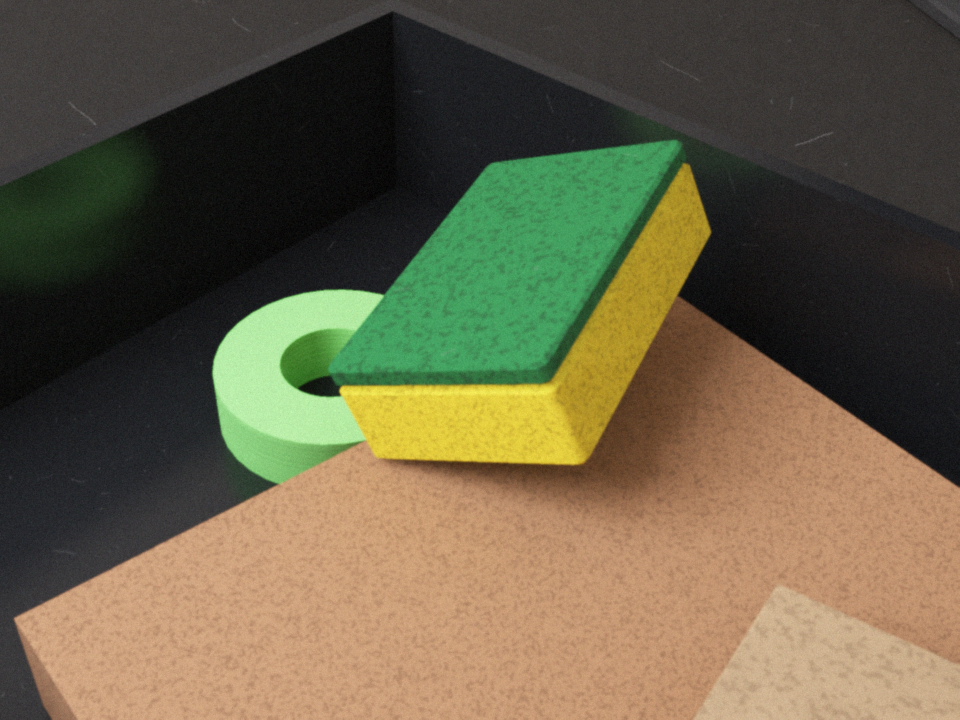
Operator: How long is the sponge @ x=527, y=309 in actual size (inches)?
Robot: Looks like 4.3 inches.
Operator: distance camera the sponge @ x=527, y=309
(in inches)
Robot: That's 11.6 inches.
